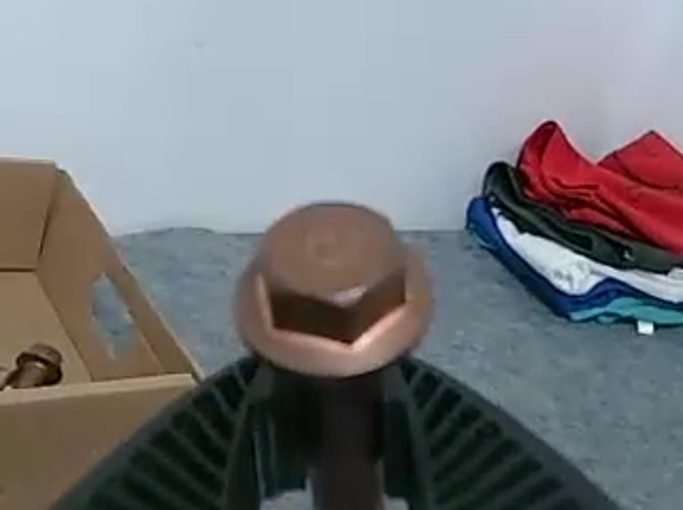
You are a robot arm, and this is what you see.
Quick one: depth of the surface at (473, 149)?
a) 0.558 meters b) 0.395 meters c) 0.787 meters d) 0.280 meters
c
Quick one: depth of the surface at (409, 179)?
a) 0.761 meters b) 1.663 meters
a
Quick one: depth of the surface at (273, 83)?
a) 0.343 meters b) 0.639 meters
b
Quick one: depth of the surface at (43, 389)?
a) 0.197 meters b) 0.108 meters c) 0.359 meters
c
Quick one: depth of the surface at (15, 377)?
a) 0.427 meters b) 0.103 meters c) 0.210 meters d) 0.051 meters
a
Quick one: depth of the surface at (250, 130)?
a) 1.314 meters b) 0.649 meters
b
